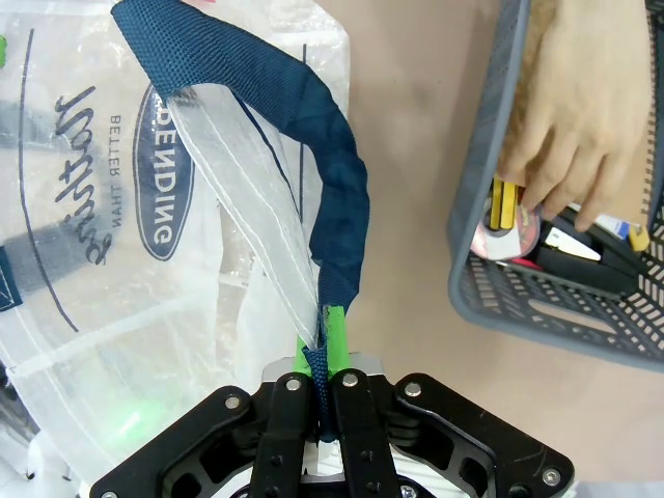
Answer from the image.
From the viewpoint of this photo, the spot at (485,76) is 28.8 centimetres away.
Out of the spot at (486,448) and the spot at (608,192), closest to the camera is the spot at (486,448).
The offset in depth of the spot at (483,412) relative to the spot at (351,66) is -21.9 centimetres.
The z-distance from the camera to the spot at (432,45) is 29.0 centimetres.
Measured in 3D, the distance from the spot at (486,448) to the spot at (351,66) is 31.7 centimetres.
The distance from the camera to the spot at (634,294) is 29.5 centimetres.
